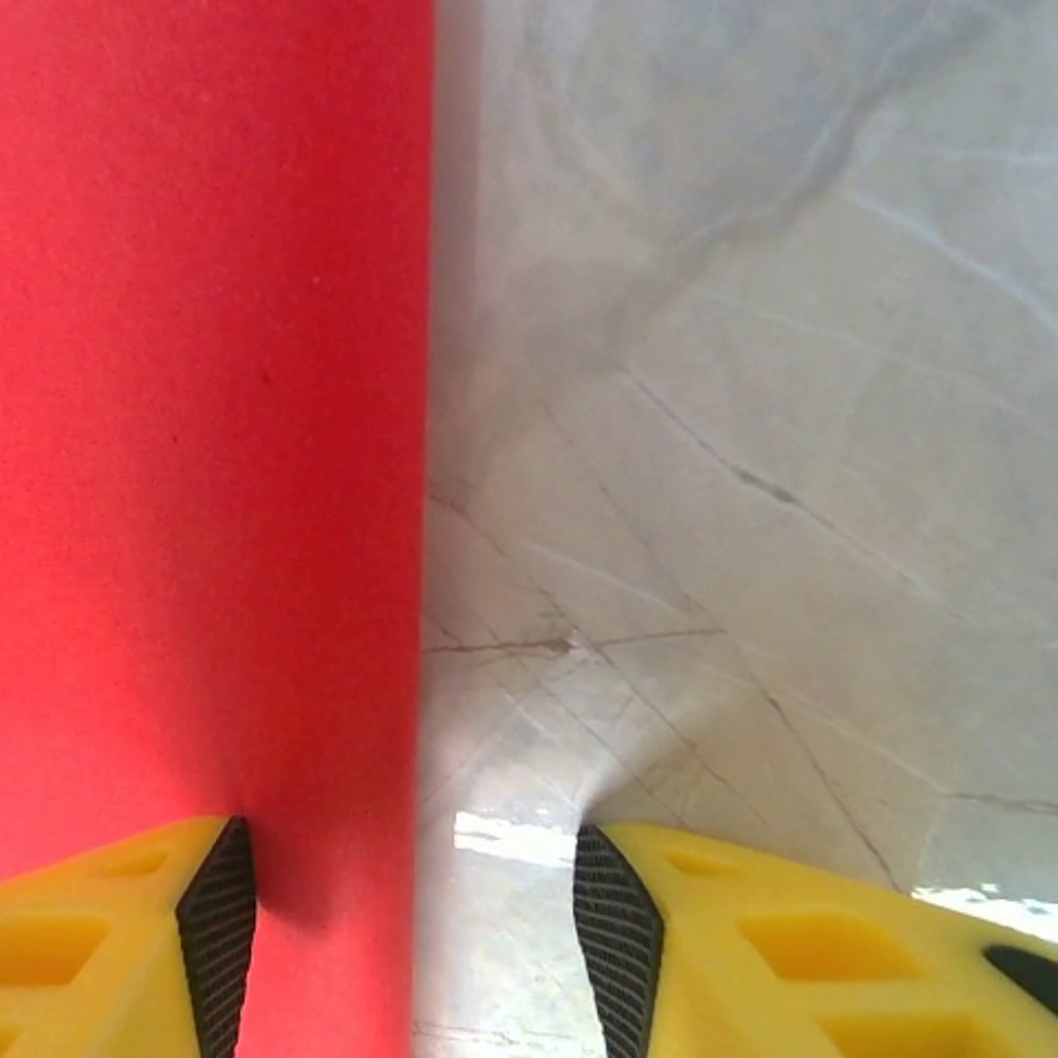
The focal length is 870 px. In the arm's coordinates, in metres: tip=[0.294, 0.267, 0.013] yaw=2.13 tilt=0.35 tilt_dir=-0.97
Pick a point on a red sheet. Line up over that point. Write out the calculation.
Red sheet: pixel (69, 285)
Spot straight below the gripper: (424, 844)
Offset right in the image: about -0.033 m
Offset up in the image: about 0.058 m
Image right, in the arm's axes = (cos(yaw), sin(yaw)) = (cos(2.13), sin(2.13)) = (-0.531, 0.848)
Image up, in the arm's axes = (-sin(yaw), cos(yaw)) = (-0.848, -0.531)
Move = offset right * image right + offset up * image up = -0.033 * (-0.531, 0.848) + 0.058 * (-0.848, -0.531) = (-0.032, -0.059) m
Goal = tip + move = (0.294, 0.267) + (-0.032, -0.059) = (0.262, 0.208) m
Length of the move = sqrt((-0.032)^2 + (-0.059)^2) = 0.067 m
Lined up to begin with (within 0.02 m)? 0.067 >= 0.02, so no
